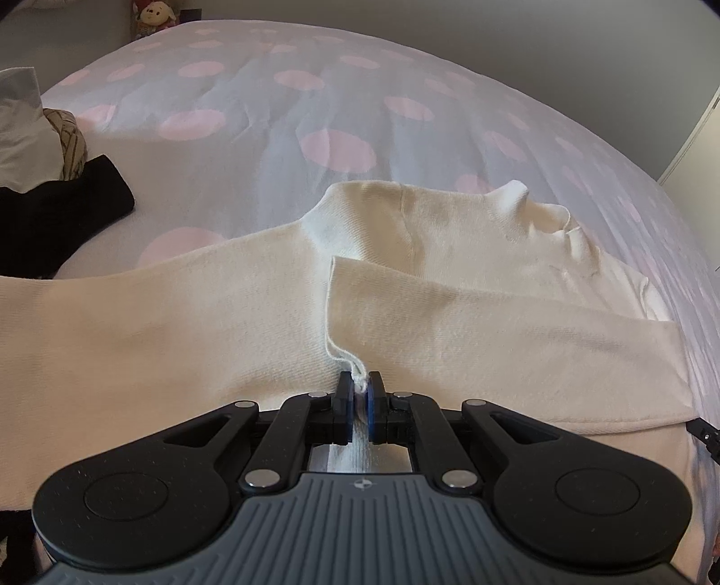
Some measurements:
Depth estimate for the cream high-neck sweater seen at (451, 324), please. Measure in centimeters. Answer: 19.6cm
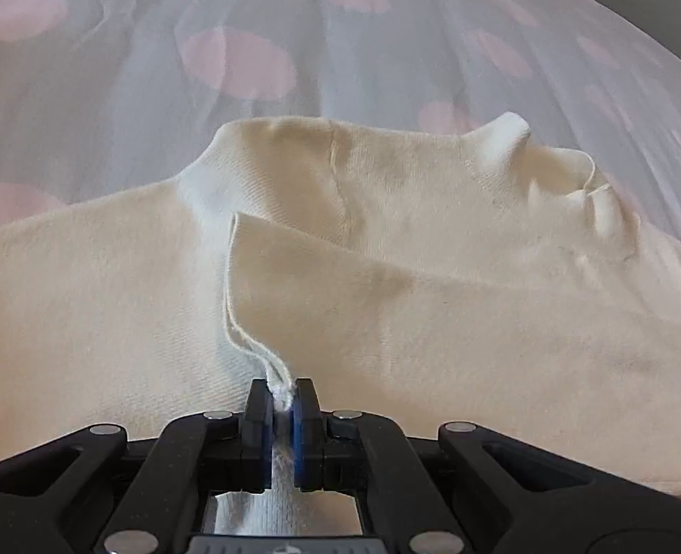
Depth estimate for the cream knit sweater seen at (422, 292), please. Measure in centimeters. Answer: 23.4cm
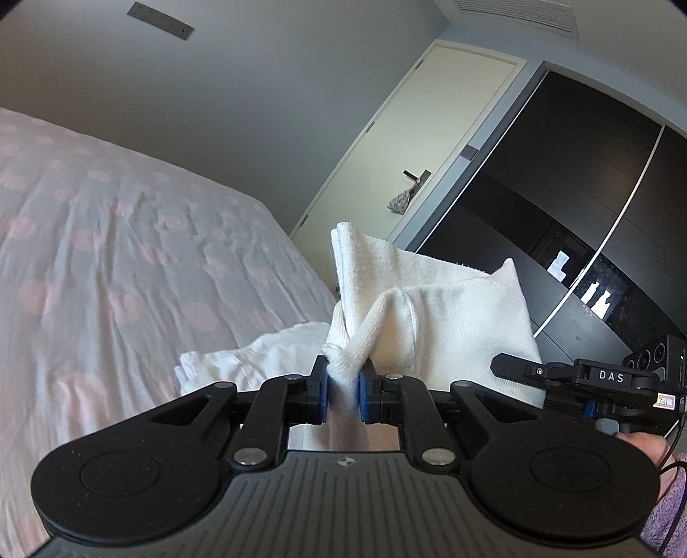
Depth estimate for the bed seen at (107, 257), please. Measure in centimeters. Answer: 45.8cm
